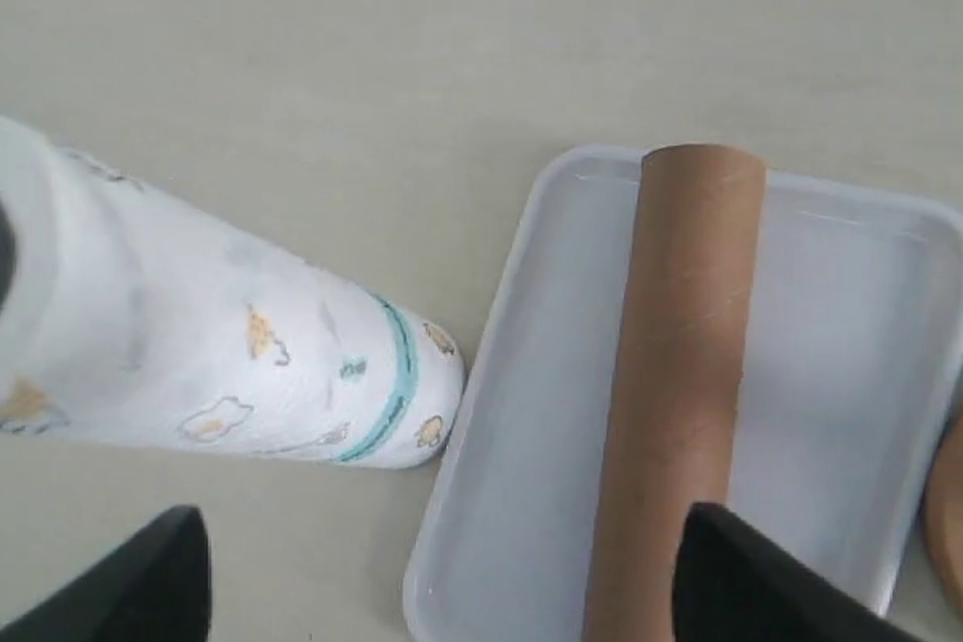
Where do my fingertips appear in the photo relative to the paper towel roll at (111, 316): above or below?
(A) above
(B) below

(B) below

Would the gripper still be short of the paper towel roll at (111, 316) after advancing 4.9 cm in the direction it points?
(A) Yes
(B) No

(A) Yes

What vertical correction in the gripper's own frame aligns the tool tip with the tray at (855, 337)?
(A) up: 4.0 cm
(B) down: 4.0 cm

(B) down: 4.0 cm

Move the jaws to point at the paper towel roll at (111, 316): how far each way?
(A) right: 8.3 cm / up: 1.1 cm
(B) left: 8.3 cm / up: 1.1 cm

(B) left: 8.3 cm / up: 1.1 cm

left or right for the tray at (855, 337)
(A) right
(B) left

(A) right

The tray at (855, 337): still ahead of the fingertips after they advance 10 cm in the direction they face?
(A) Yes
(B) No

(A) Yes

